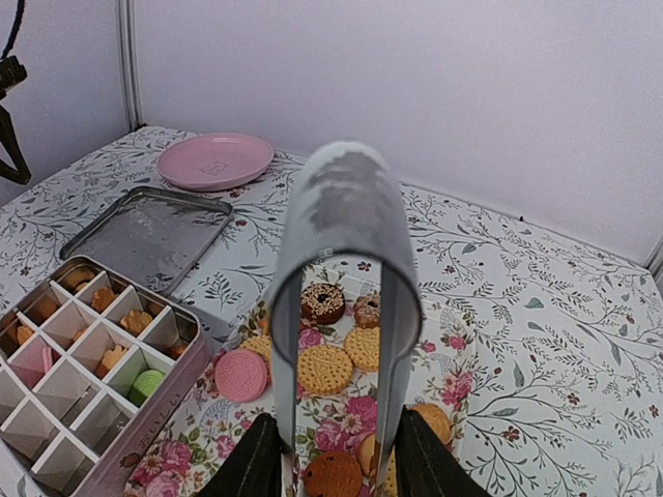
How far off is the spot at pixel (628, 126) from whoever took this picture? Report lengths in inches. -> 15.7 inches
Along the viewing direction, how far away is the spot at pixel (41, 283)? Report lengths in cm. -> 25.8 centimeters
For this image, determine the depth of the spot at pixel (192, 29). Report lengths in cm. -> 57.6 centimeters
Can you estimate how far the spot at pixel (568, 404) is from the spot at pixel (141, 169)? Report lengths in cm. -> 70.2 centimeters
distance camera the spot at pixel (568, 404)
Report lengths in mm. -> 271 millimeters
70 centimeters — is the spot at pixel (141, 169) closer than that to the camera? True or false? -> True
